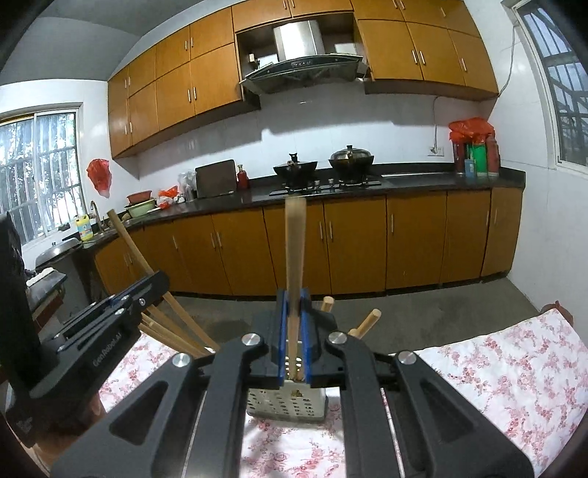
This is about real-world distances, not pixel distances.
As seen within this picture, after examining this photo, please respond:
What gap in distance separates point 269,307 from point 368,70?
1849mm

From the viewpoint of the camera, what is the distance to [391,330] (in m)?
1.173

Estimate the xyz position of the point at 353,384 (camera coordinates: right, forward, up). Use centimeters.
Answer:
(1.9, 5.7, -4.4)

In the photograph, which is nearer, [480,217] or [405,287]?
[480,217]

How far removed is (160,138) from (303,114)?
1373mm

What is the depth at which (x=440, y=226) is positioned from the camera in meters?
1.216

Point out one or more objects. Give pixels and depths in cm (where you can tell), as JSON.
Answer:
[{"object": "pink floral cloth", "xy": [506, 375]}, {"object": "white perforated holder", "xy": [286, 404], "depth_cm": 24.7}]

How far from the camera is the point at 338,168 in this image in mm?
1476

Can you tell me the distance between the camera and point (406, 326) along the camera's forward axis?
45.67 inches

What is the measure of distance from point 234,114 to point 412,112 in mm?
1505

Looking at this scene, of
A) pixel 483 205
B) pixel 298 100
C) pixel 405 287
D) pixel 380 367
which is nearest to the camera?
pixel 380 367

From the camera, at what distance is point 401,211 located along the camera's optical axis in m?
1.241

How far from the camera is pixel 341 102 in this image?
155.7cm

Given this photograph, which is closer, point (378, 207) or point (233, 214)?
point (378, 207)

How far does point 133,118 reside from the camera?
1523 mm

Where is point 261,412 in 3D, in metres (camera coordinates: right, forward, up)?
(-0.049, 0.278, -0.273)

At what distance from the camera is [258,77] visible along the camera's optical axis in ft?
3.996

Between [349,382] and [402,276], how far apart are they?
1.545 metres
